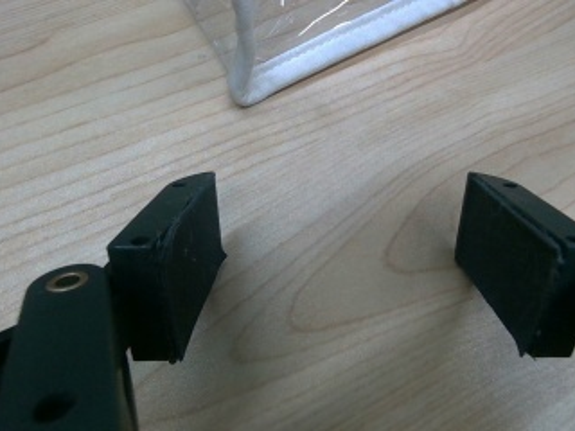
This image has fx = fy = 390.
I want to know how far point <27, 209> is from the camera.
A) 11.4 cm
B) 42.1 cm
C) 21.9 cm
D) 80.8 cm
A
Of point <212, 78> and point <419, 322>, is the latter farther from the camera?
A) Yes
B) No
B
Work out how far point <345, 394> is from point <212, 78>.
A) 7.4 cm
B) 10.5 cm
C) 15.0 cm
B
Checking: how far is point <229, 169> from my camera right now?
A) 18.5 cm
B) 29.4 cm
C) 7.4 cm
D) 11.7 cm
D
